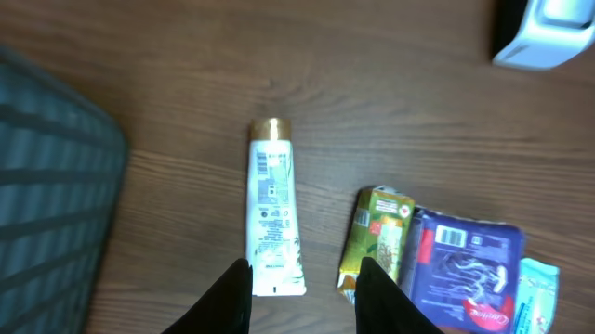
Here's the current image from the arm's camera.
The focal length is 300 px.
Which gripper side, left or right, should face the purple Carefree pack for a sideways push, as the camera sees it? -> right
Ranking the objects by how close they appear to the image's bottom edge, closest first, does the white barcode scanner rank above the purple Carefree pack? -> no
If this image loads line by line from the bottom up, which of the purple Carefree pack or the white barcode scanner appears on screen first? -> the purple Carefree pack
If the white barcode scanner were pushed directly away from the centre of the photo, which way would it move in the image, left or right? -> right
